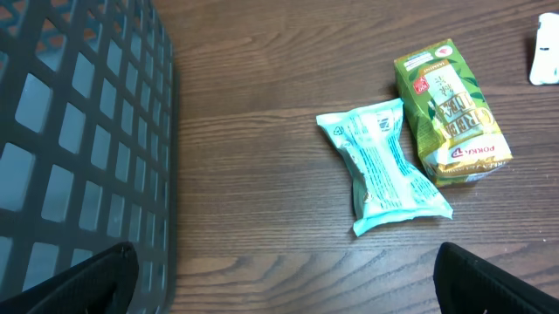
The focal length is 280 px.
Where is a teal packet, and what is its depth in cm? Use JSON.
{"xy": [396, 196], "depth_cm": 23.7}
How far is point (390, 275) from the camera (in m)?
0.247
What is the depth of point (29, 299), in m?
0.059
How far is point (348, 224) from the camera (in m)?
0.269
